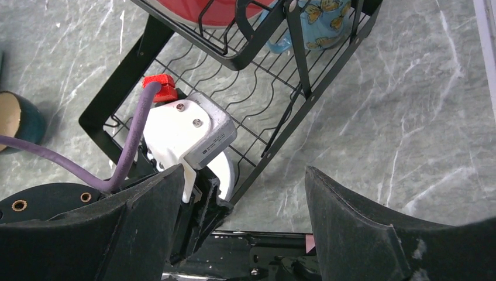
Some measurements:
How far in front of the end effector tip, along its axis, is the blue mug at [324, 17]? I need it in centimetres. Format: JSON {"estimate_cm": 22.2}
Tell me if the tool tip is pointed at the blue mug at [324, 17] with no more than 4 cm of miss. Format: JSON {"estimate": false}
